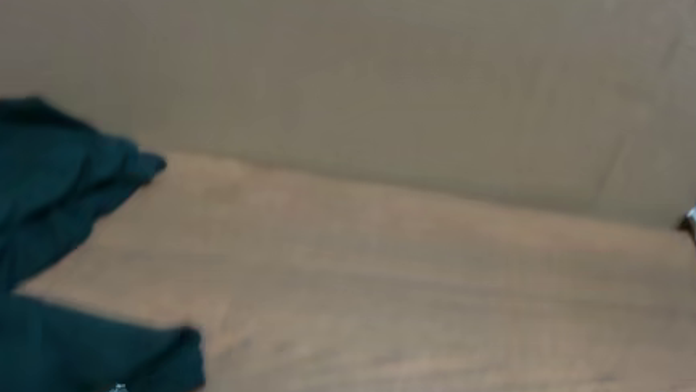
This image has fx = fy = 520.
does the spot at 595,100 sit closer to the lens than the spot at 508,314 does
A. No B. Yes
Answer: A. No
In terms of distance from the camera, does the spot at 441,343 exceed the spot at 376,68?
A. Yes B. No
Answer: B. No
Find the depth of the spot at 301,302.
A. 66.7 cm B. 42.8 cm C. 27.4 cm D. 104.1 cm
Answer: B. 42.8 cm
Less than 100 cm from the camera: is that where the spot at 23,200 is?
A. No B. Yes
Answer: B. Yes
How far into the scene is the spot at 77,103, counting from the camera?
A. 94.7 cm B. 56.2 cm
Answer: B. 56.2 cm
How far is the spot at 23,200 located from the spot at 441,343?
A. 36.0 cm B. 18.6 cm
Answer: A. 36.0 cm
